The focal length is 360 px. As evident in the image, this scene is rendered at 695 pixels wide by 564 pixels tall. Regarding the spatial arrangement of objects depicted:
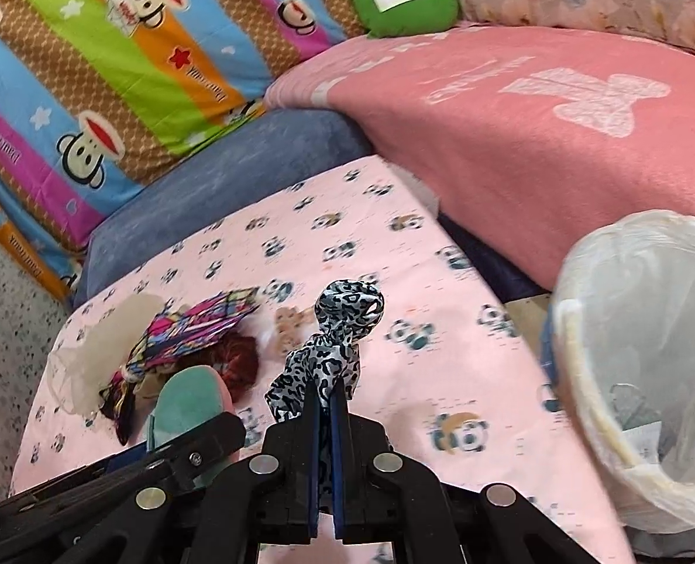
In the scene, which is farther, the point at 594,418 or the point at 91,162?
the point at 91,162

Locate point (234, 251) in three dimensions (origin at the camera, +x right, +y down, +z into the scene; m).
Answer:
(-0.147, -0.042, 0.459)

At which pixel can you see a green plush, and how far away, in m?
[404,0], 0.925 m

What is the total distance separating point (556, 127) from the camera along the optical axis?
34.5 centimetres

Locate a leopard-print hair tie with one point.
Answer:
(331,348)

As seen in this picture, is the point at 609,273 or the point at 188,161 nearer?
the point at 609,273

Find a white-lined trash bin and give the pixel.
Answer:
(685,366)

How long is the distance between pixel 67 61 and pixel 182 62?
0.337 meters

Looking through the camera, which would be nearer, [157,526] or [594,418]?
[157,526]

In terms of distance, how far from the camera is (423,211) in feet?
1.261

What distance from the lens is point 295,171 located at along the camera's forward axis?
760 millimetres

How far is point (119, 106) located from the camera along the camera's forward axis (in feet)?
2.495

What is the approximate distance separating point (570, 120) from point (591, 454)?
14.20 inches

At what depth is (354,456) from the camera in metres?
0.082

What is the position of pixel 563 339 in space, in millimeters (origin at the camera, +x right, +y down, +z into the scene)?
(145, 36, 210)

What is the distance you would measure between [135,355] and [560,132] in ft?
1.661

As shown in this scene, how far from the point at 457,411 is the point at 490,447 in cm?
3.4

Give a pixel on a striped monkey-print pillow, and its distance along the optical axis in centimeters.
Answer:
(88, 58), 62.7 centimeters

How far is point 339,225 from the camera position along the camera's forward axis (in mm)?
415

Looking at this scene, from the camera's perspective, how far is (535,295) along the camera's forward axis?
1.761 ft

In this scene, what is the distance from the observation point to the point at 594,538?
0.126m
